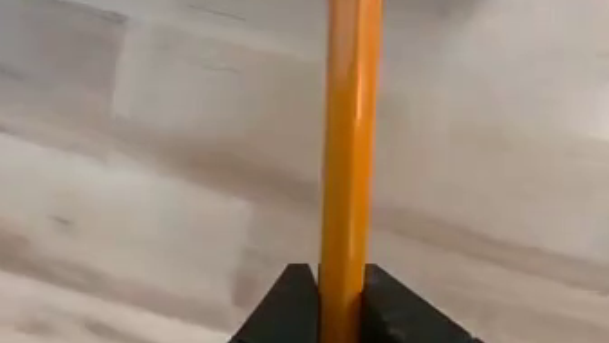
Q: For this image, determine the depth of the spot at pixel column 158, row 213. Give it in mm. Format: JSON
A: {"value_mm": 181}
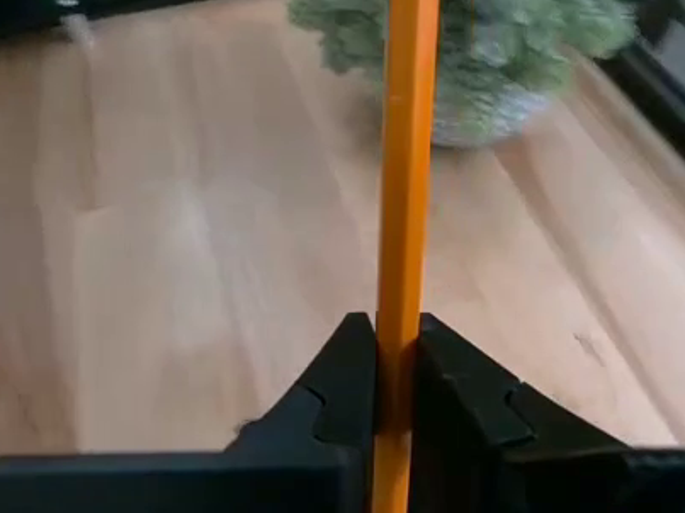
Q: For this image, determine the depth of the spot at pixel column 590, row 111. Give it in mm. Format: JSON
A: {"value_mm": 318}
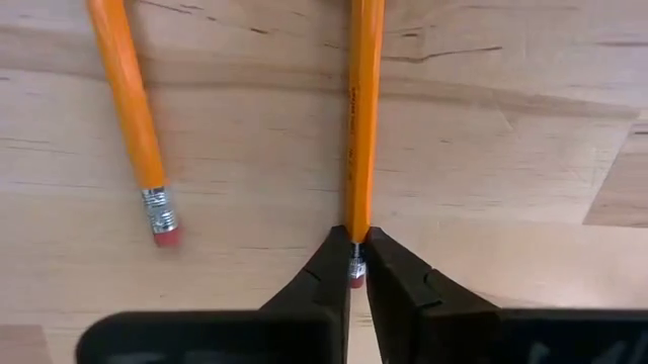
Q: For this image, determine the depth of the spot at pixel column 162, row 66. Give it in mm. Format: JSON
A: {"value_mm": 79}
